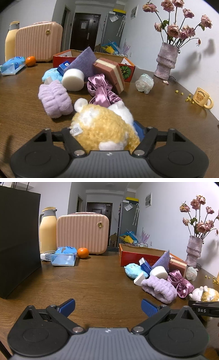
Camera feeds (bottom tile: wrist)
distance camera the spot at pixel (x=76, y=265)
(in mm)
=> The z-distance from the camera to the spot at pixel (x=76, y=265) is 437 mm.
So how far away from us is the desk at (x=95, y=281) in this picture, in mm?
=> The desk at (x=95, y=281) appears at a camera distance of 325 mm.
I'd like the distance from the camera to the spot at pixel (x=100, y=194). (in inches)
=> Measured from the camera, the spot at pixel (x=100, y=194) is 150.1 in away.
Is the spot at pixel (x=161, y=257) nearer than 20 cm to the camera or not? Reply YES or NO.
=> NO
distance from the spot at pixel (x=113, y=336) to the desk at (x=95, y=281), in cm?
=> Measured in 3D, the distance from the spot at pixel (x=113, y=336) to the desk at (x=95, y=281) is 27.7 cm.
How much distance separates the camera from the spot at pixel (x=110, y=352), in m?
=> Looking through the camera, the spot at pixel (x=110, y=352) is about 0.040 m away.
